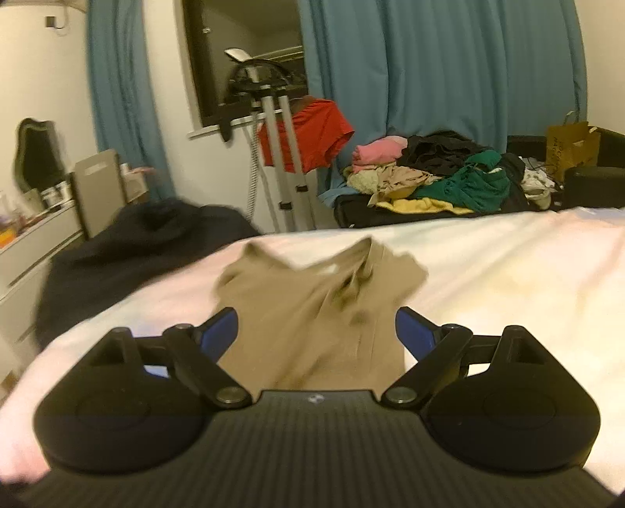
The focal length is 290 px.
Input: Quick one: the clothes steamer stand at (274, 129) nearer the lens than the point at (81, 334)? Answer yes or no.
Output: no
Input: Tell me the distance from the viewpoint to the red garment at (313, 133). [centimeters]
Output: 105.9
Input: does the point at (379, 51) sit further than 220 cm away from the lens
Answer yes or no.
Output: no
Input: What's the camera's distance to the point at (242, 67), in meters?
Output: 0.782
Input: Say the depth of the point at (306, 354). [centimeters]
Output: 25.5
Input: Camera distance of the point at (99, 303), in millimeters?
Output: 395
